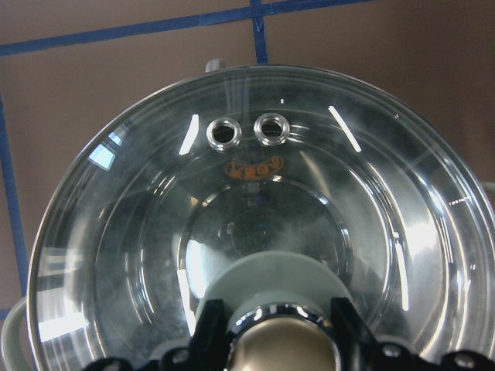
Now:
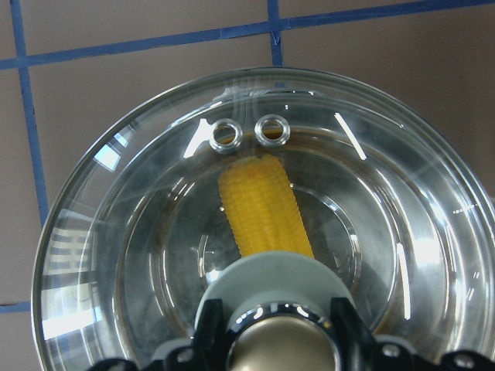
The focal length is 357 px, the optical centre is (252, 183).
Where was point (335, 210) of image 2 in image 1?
[325, 204]
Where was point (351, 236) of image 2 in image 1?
[342, 231]
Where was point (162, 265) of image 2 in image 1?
[140, 264]
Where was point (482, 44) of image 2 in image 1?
[470, 29]
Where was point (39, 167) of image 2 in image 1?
[9, 165]
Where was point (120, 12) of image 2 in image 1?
out of view
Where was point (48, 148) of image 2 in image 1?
[18, 145]
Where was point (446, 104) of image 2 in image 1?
[436, 91]
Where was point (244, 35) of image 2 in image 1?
[225, 21]
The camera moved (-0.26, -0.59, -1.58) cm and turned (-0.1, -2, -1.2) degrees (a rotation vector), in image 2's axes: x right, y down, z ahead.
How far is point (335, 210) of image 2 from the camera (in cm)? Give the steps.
In image 1: (325, 204)
Lens distortion: small
Corrected for the turn = (325, 204) rotated by (0.1, 2, 1.2) degrees = (338, 205)
Shift in y = 205 - 210 = -5 px, too small to triangulate
Depth by eye ≈ 27.9 cm
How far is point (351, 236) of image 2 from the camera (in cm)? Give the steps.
In image 1: (342, 231)
Lens distortion: small
Corrected for the turn = (342, 231) rotated by (0.1, 2, 1.2) degrees = (354, 233)
Shift in x = 354 - 351 = 3 px, too small to triangulate
Depth by eye ≈ 28.0 cm
